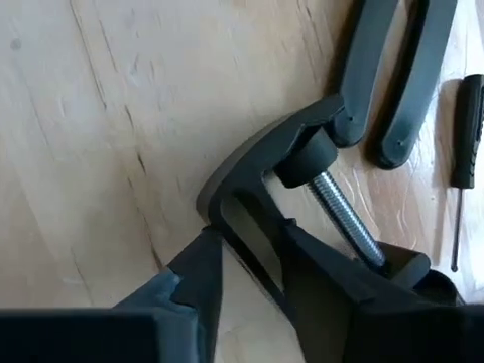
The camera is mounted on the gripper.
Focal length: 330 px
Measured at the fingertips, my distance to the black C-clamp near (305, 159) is three centimetres.
